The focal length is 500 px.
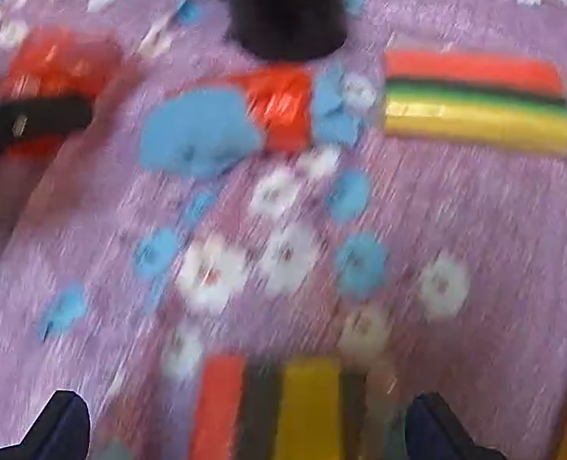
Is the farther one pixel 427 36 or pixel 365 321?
pixel 427 36

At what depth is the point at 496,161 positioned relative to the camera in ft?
0.618

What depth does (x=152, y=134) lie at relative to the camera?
18.3 cm

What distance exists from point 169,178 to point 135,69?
79 mm

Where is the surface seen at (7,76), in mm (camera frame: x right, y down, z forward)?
(-113, -66, 179)

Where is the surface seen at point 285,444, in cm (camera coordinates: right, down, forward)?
(0.1, 5.5, 12.0)

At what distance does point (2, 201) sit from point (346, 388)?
0.171 meters

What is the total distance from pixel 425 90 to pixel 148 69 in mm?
135

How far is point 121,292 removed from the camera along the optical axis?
0.171 meters

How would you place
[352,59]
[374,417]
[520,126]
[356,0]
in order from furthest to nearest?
[356,0] → [352,59] → [520,126] → [374,417]

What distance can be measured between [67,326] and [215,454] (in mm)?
78

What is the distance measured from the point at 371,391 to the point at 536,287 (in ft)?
0.228

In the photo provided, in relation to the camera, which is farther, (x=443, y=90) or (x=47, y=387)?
(x=443, y=90)

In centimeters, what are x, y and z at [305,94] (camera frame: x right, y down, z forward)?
(0.8, -4.9, 17.8)

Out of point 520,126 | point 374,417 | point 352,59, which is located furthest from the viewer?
point 352,59

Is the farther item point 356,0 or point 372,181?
point 356,0

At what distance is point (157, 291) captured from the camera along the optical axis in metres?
0.170

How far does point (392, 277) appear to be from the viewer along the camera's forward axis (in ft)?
0.546

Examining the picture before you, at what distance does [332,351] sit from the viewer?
0.154 metres

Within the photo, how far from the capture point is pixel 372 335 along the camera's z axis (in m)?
0.156

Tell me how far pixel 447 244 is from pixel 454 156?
0.041 m

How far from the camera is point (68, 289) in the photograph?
173 millimetres

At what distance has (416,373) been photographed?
14.8cm
